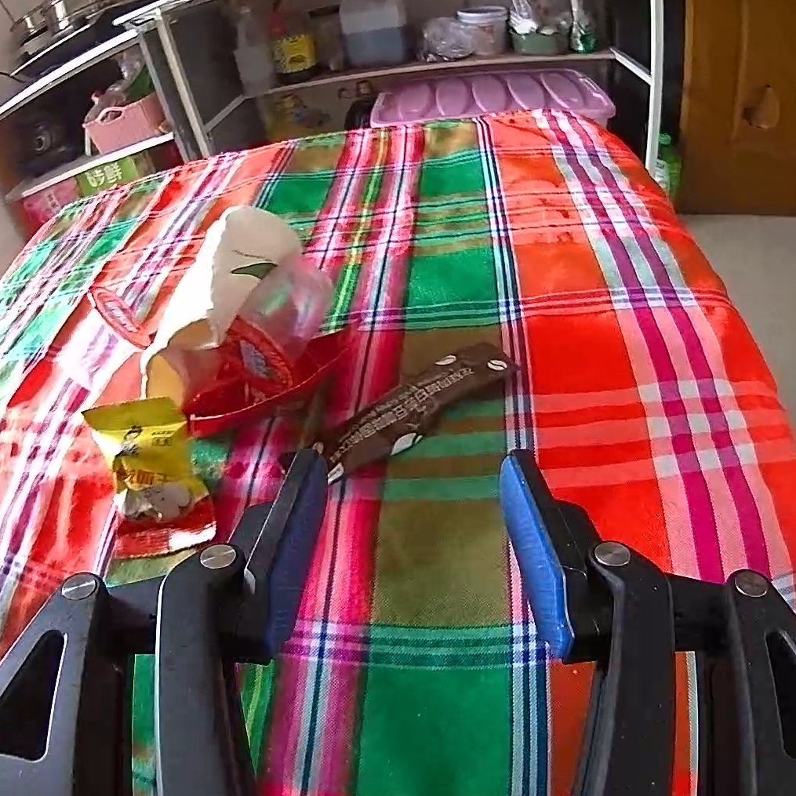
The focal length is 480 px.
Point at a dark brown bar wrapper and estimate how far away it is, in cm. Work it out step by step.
Position in the image: (398, 419)
Edge pixels: (398, 386), (427, 429)
Apparent size = sqrt((427 - 398)**2 + (429 - 386)**2) = 52 px
Physical size ~ 1.9 cm
Distance = focal length * physical size / apparent size = 480 * 1.9 / 52 = 17.5 cm
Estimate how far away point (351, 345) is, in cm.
20.8
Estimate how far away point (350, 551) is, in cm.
14.4
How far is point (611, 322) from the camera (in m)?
0.192
